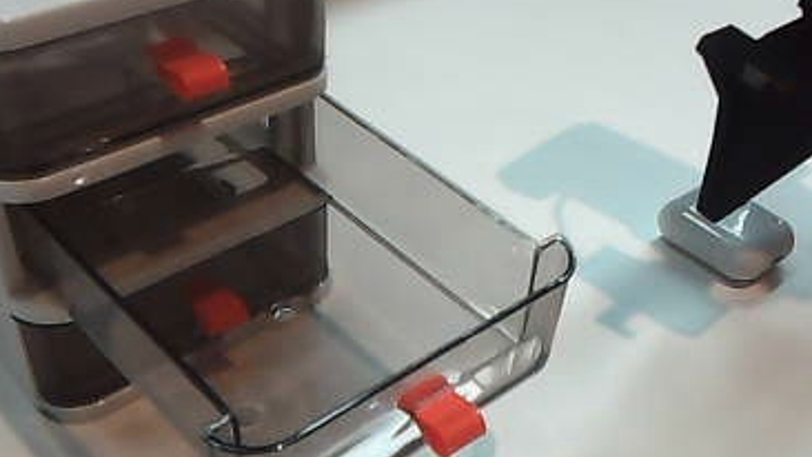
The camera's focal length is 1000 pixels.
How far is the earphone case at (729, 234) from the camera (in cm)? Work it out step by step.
True size ≈ 5.5 cm
Edge pixels: (675, 199), (778, 266)
Size in pixels = sqrt((778 - 675)^2 + (266 - 199)^2) = 123 px
Distance from the camera = focal length * true size / size in pixels = 1000 * 5.5 / 123 = 44.7 cm
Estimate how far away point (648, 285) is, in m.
0.45
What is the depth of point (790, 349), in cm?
42.5
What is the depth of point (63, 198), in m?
0.34
